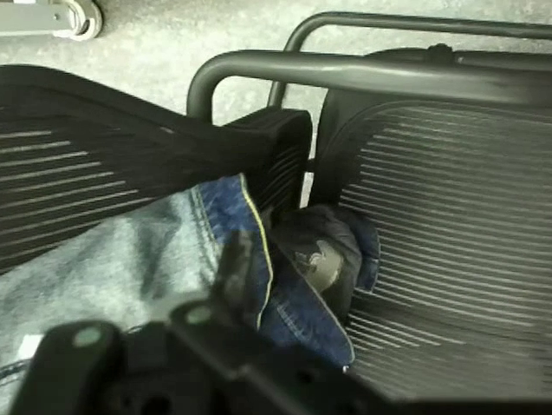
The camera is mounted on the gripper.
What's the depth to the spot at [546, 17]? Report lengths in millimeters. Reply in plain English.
Looking through the camera, the spot at [546, 17] is about 1088 millimeters away.
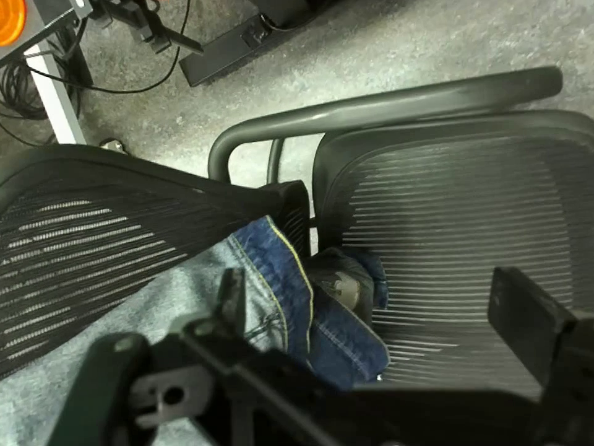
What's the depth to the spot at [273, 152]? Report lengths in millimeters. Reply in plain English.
Looking through the camera, the spot at [273, 152] is about 1170 millimeters away.
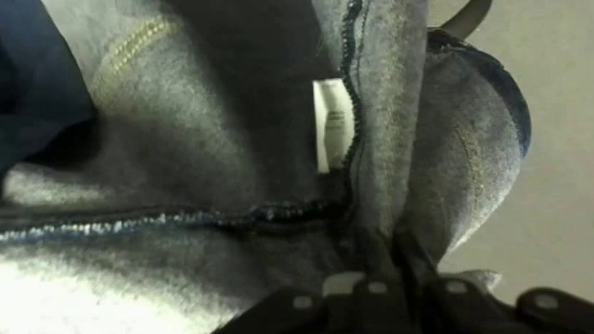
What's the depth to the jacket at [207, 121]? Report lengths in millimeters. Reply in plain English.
Looking through the camera, the jacket at [207, 121] is about 181 millimeters away.
